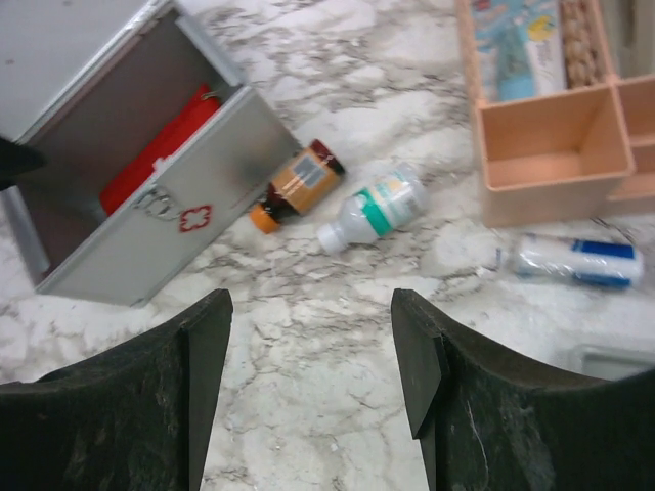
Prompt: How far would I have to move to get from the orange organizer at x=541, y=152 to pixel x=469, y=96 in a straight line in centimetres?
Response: 8.1 centimetres

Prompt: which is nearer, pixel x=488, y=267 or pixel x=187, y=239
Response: Pixel x=488, y=267

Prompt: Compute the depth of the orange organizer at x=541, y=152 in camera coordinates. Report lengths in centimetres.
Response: 33.7 centimetres

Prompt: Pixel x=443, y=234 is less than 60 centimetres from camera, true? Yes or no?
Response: Yes

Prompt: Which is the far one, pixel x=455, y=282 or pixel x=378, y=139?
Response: Pixel x=378, y=139

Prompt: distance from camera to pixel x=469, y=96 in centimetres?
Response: 36.2 centimetres

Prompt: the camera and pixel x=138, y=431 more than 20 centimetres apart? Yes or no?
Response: No

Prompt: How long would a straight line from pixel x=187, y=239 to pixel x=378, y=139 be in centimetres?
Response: 21.4 centimetres

